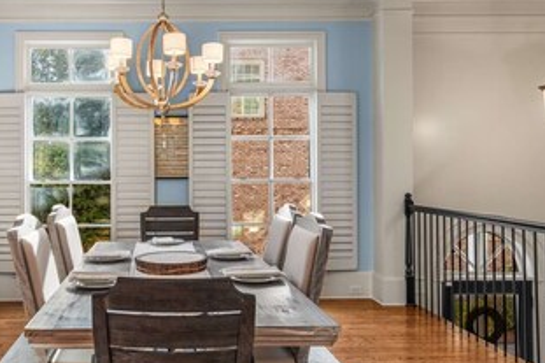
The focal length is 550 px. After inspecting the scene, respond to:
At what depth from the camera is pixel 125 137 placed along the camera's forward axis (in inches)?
197

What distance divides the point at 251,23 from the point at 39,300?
3.67 metres

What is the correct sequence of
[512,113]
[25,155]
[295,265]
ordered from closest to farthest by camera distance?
[295,265]
[25,155]
[512,113]

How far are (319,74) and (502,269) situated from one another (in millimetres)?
2441

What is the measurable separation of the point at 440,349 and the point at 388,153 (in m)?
1.88

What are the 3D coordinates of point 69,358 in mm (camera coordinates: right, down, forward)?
(-904, 790, 2323)

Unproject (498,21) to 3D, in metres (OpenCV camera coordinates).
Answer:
(2.10, -1.54, 5.73)

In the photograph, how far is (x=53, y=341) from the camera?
6.10ft

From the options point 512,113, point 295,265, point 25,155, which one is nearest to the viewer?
point 295,265

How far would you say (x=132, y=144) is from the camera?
5.02 metres

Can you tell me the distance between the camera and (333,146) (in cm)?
545

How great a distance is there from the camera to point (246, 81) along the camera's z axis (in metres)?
5.34

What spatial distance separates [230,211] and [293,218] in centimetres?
184

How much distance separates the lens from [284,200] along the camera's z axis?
5.49m

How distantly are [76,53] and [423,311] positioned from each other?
3950 millimetres

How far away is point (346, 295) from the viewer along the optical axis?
554cm

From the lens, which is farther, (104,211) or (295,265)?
(104,211)

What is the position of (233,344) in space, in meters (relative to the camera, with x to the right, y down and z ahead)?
(-0.12, 0.49, 1.67)

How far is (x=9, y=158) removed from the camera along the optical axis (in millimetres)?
4773

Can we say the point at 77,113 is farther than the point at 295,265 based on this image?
Yes

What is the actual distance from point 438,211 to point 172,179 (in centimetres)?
232

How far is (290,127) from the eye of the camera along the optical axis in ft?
18.0
